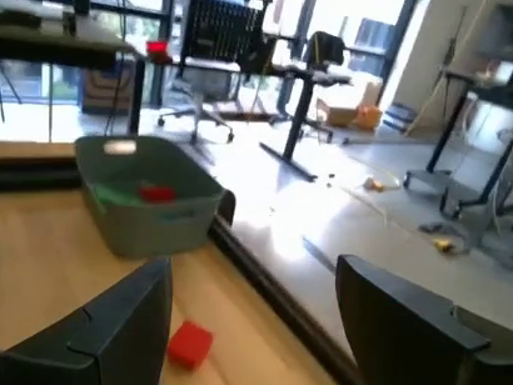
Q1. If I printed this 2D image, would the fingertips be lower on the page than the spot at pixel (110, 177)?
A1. yes

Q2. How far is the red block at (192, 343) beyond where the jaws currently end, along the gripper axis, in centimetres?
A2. 18.5 centimetres

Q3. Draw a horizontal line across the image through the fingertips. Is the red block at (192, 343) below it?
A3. yes

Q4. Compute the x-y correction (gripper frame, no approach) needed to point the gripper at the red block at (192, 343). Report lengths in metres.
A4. left 0.035 metres / down 0.177 metres

